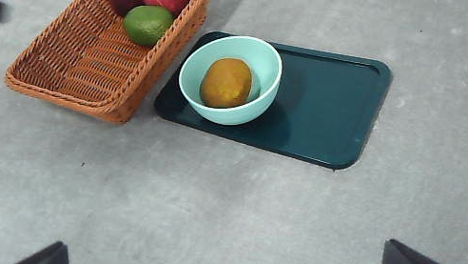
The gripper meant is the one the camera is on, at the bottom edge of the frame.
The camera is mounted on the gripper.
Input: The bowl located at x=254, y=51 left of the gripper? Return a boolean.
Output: False
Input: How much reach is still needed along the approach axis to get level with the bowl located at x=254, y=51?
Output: About 42.2 cm.
